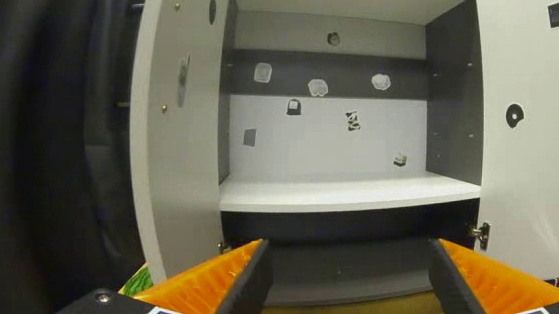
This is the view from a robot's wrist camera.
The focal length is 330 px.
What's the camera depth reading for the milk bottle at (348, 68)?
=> I don't see any milk bottle in this image.
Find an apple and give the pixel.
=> This photo doesn't show any apple.
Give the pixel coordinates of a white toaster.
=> I can't answer that: there isn't a white toaster in the photo.
